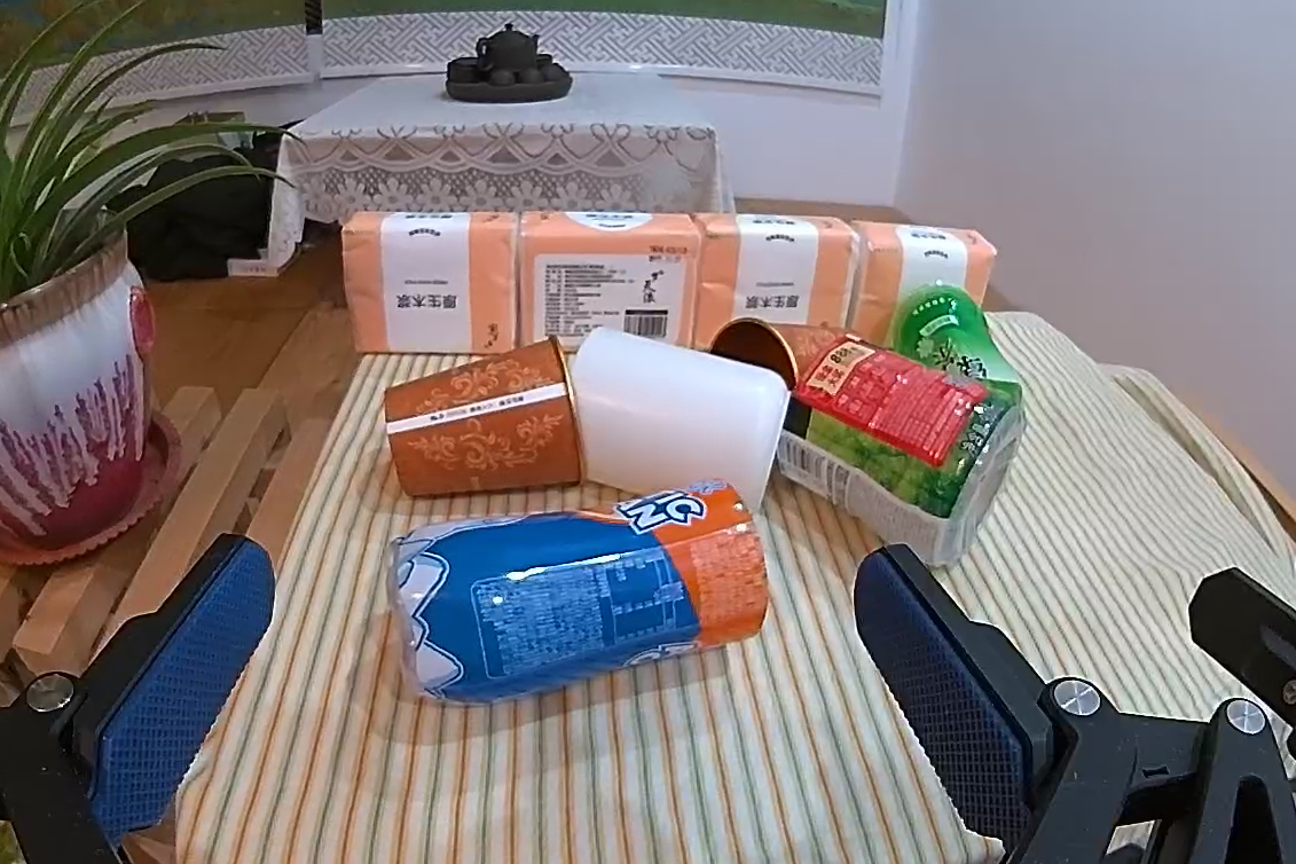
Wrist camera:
(1) The potted plant stays where it is. Does the orange patterned paper cup located at 477,430 need to be moved left or right to reach it?
Solution: Left.
(2) For the white plastic cup located at 677,413 to end up at the orange patterned paper cup located at 477,430, does it shift right or left?
Solution: Left.
(3) Based on the photo, is the orange patterned paper cup located at 477,430 narrow enough to grip with fingers that open to 0.031 m?
Solution: No.
